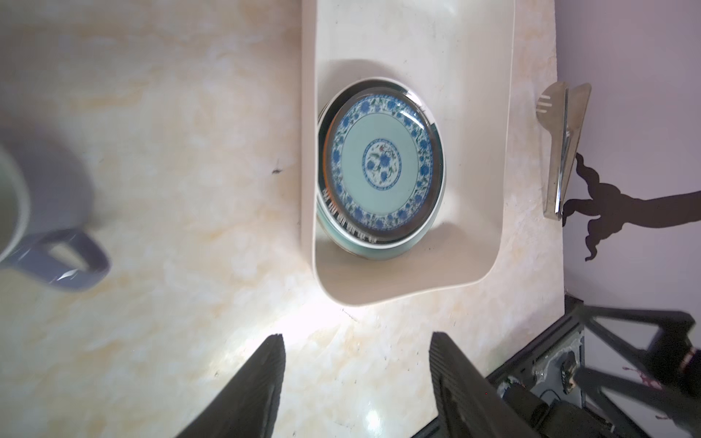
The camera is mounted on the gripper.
**What is the distance between the camera and the spot at (x=430, y=138)?**
It's about 0.301 m away.

**Would the spot at (x=366, y=148) be farther from the viewpoint than the spot at (x=634, y=44)?**
Nope

**Of the spot at (x=349, y=48) and the spot at (x=92, y=130), is the latter farther from the camera?**
Nope

